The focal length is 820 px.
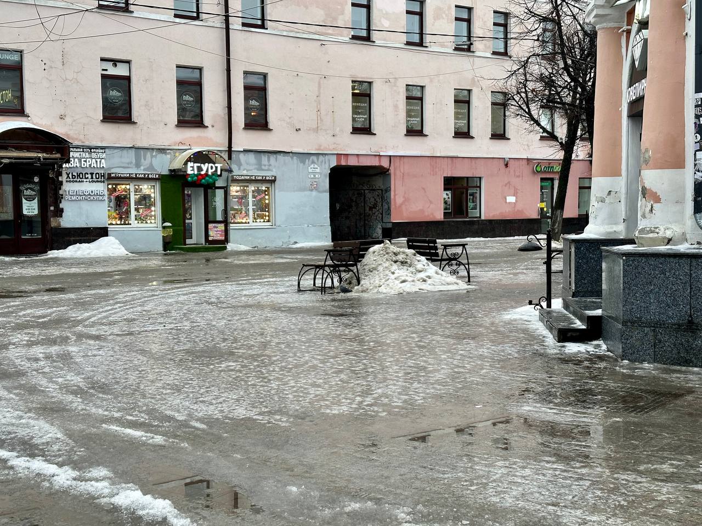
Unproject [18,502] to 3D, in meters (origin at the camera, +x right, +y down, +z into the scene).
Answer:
(-1.74, 1.26, 4.30)

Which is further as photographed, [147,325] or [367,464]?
[147,325]

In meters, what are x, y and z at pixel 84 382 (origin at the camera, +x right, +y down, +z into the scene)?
(-2.40, 1.07, 7.37)

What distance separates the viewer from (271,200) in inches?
1228

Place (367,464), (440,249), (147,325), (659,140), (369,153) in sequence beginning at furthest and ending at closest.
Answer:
(369,153)
(440,249)
(147,325)
(659,140)
(367,464)

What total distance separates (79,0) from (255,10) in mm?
6503

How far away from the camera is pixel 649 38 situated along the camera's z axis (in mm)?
8914

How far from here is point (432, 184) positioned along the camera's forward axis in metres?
34.8

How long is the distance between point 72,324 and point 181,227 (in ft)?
59.4

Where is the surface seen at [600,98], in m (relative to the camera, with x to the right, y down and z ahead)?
(3.55, -2.34, 11.68)

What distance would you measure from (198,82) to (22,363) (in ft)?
73.2

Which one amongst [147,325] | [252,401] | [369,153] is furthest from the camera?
[369,153]

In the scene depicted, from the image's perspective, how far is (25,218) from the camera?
2616cm

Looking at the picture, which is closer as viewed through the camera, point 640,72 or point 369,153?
point 640,72

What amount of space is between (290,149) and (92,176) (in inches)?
300

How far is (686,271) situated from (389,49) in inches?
1066

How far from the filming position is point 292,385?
7.16 m

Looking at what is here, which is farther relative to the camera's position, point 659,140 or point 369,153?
point 369,153

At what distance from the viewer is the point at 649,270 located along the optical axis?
25.6 feet

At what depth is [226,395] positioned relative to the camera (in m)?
6.78

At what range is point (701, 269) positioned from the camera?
7.60m

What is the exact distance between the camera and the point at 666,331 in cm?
775

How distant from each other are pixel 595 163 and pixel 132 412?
26.3ft
